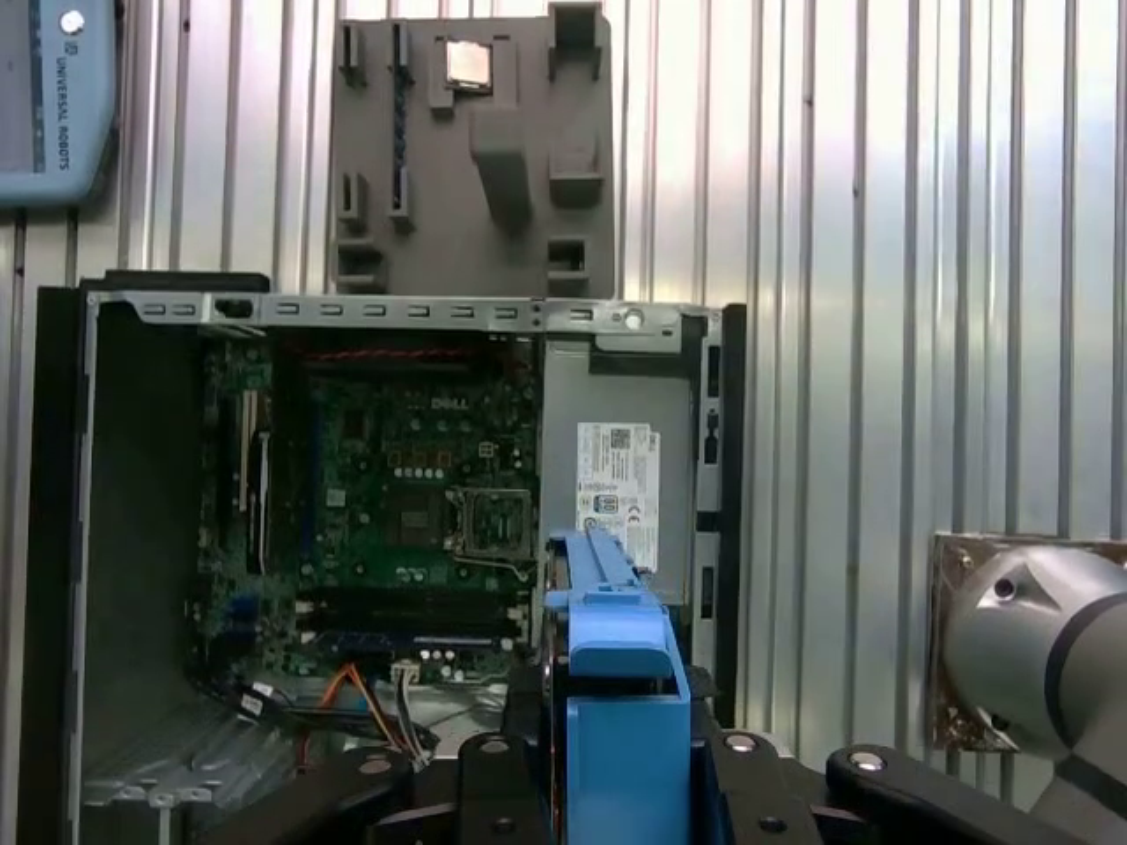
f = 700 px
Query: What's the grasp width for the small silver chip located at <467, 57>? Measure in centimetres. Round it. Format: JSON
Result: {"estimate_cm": 3}
